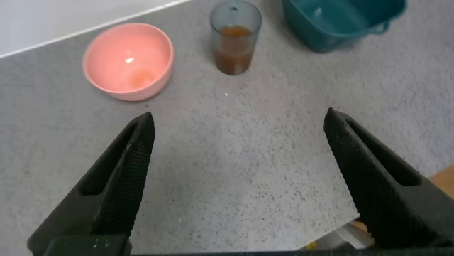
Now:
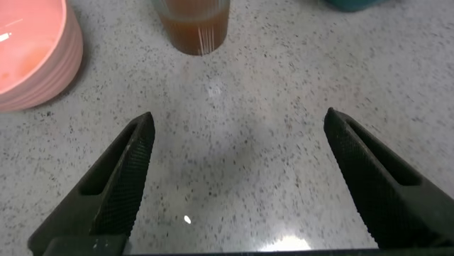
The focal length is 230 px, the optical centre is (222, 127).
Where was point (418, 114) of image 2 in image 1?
[363, 111]
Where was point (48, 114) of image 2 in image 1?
[146, 106]
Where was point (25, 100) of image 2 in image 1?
[146, 94]
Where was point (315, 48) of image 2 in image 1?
[302, 73]
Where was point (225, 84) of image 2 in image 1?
[250, 92]
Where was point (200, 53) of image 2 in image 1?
[235, 74]
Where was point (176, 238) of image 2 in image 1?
[224, 174]
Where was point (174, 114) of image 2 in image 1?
[220, 108]
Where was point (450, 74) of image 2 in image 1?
[381, 89]
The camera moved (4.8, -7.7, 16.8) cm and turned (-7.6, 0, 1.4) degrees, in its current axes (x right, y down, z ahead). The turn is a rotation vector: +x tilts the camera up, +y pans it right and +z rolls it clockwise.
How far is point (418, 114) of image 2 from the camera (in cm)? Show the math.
Same point in image 1: (363, 111)
Lens distortion: small
With the camera's turn undone = (363, 111) rotated by (7.6, 0, -1.4) degrees = (365, 76)
Shift in x = 365 - 418 = -53 px
Pixels from centre = 365 - 222 = 143 px
Depth = (focal length * move right - pixels from centre * move ahead) / shift = (230 * 4.8 - 143 * 16.8) / (-53) = (1104 - 2402.4) / (-53) = -1298.4 / (-53) = 24.5 cm
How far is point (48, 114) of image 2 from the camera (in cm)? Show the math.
Same point in image 1: (146, 106)
Lens distortion: small
With the camera's turn undone = (146, 106) rotated by (7.6, 0, -1.4) degrees = (144, 77)
Shift in x = 144 - 48 = 96 px
Pixels from centre = 144 - 222 = -78 px
Depth = (focal length * move right - pixels from centre * move ahead) / shift = (230 * 4.8 - (-78) * 16.8) / 96 = (1104 - (-1310.4)) / 96 = 2414.4 / 96 = 25.2 cm
